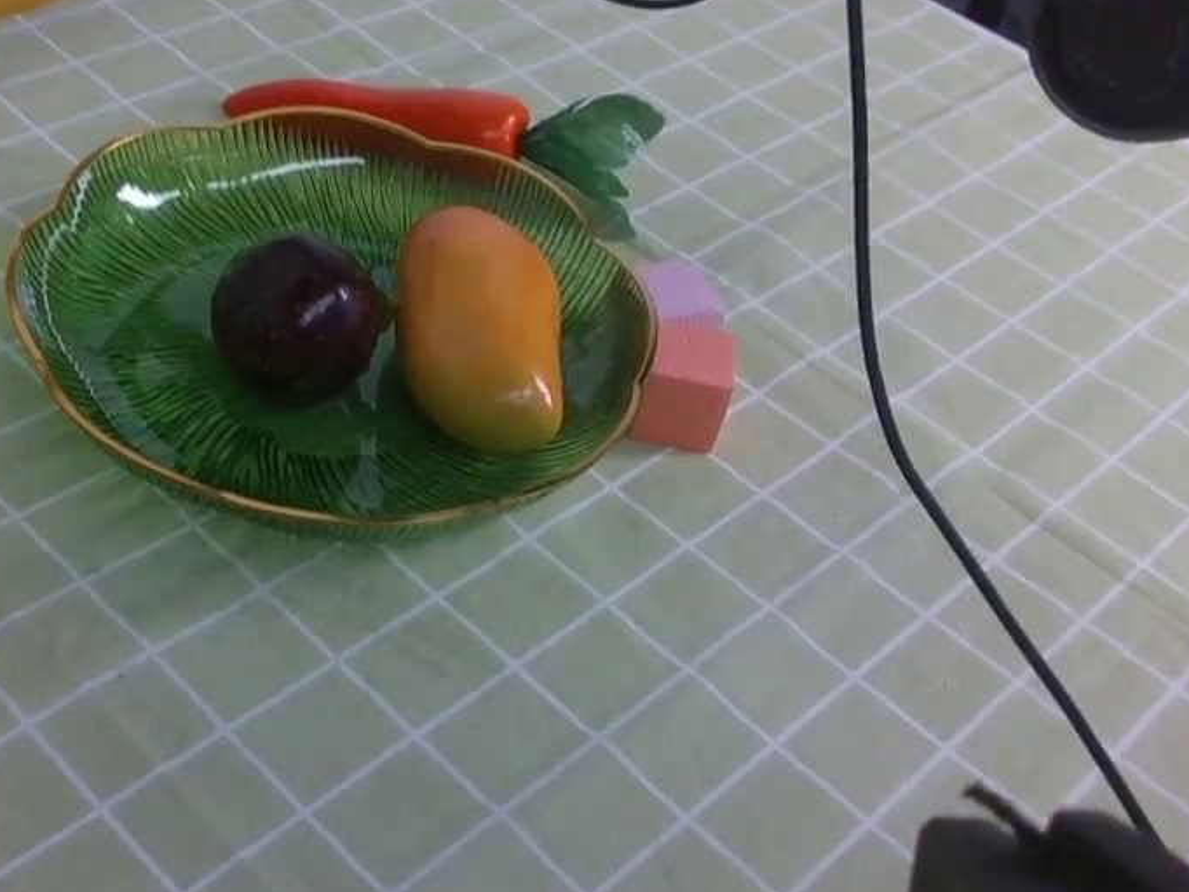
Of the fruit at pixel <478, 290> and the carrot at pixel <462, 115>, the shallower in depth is the fruit.
